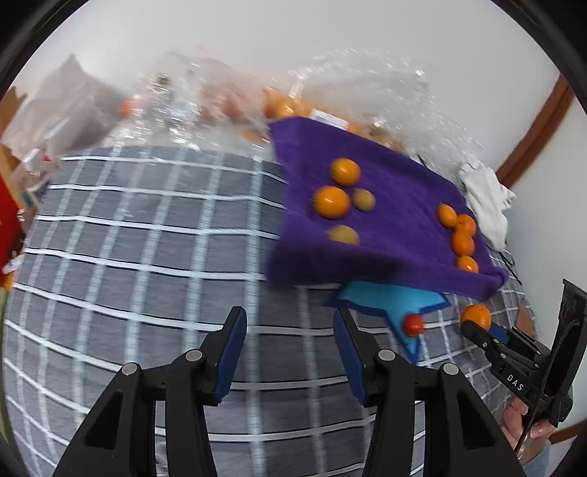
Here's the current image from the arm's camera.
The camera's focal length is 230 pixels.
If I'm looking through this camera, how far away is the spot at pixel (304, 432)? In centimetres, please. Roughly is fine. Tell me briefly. Roughly 12 centimeters.
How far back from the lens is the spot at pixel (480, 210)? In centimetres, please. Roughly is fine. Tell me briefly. 33 centimeters from the camera.
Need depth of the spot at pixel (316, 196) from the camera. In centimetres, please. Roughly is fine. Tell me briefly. The depth is 21 centimeters.
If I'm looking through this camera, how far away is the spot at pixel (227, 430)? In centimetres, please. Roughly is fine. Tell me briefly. 11 centimeters.
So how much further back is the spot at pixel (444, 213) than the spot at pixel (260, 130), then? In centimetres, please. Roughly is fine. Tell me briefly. Roughly 4 centimeters farther from the camera.
